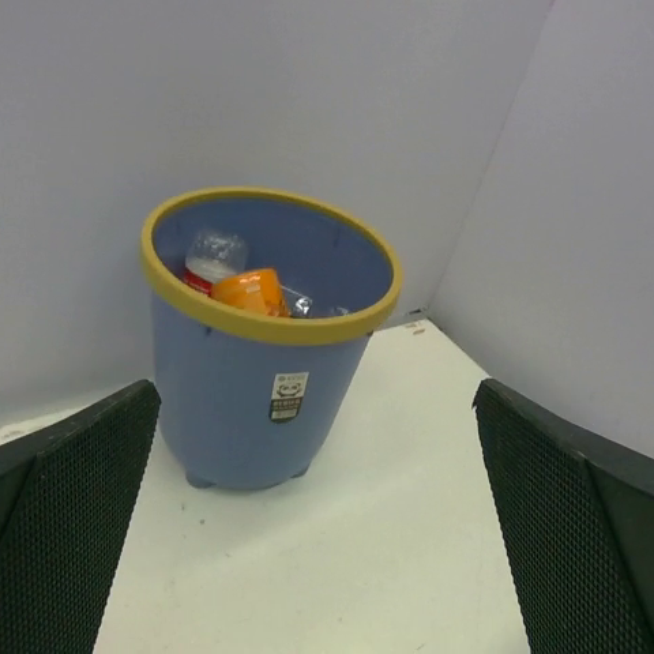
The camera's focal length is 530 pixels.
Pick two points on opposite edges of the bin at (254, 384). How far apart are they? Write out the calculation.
True span ≈ 32.6 cm
Opposite edges: (271, 190), (271, 485)
Span in pixels = 485 − 190 = 295 px
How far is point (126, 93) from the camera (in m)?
0.496
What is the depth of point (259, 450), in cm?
52.8
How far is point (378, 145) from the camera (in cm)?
71.5
